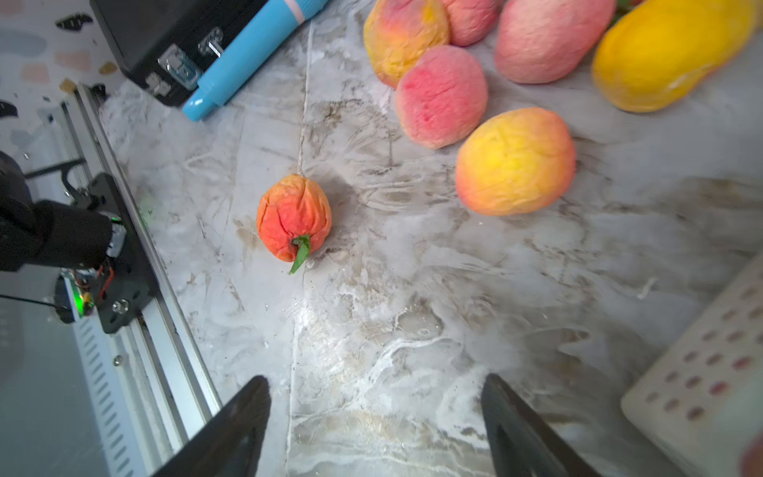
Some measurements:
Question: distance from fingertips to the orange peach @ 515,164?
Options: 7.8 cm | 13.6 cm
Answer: 13.6 cm

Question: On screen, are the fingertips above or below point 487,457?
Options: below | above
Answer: above

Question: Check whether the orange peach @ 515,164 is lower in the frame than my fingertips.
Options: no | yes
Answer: no

